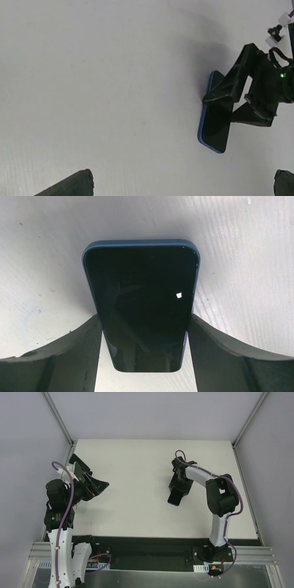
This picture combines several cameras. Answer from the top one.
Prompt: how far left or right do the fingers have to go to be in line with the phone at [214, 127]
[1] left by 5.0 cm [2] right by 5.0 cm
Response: [2]

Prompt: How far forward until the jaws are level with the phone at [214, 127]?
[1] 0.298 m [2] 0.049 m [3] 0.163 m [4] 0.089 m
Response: [1]

